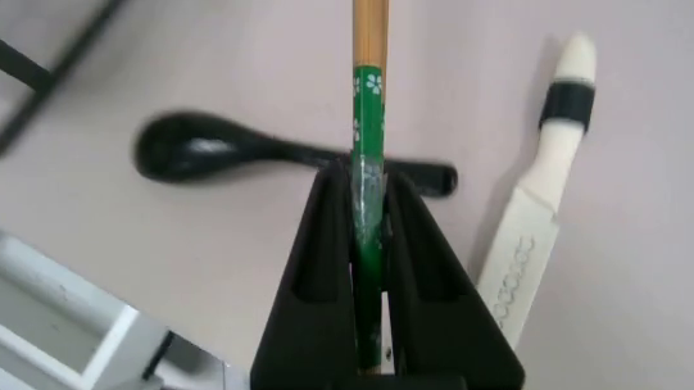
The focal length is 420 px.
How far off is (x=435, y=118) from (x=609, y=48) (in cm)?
12.2

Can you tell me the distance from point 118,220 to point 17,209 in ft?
0.175

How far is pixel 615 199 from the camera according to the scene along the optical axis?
23.2 cm

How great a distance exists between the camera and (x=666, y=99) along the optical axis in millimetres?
251

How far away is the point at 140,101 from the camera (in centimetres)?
22.8

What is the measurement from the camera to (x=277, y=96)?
0.768 feet

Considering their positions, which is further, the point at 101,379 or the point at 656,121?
the point at 101,379

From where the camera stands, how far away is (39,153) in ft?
0.713

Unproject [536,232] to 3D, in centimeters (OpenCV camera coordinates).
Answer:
(9.5, 1.9, 21.4)

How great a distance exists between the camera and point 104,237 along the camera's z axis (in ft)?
0.685

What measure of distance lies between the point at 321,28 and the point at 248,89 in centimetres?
5.8

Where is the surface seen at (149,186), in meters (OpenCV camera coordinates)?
(-0.105, -0.004, 0.217)

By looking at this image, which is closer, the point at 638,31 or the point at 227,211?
the point at 227,211

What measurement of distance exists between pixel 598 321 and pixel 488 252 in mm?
64

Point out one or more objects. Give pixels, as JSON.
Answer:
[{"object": "long wooden chopstick", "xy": [368, 33]}, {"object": "black band", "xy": [567, 104]}]

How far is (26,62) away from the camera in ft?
0.643

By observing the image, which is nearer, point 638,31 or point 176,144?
point 176,144

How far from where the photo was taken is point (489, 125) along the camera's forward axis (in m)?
0.238
